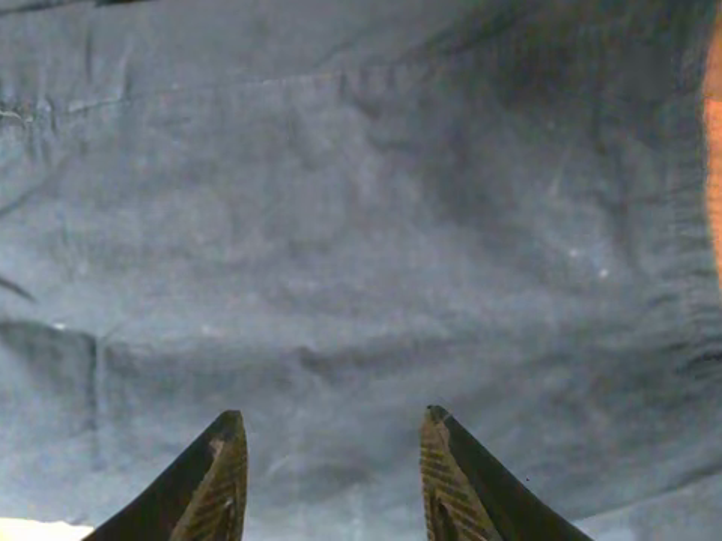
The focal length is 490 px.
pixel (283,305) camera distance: 23.0 cm
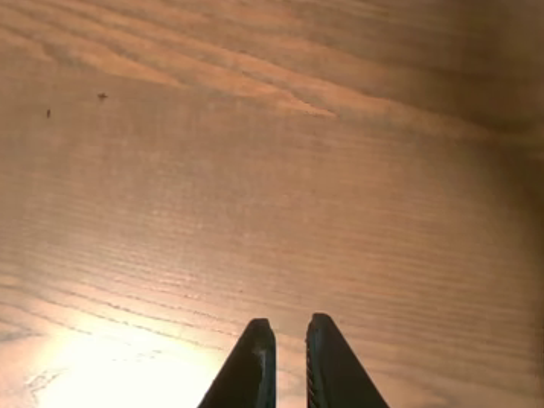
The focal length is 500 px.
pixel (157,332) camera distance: 33.5 cm
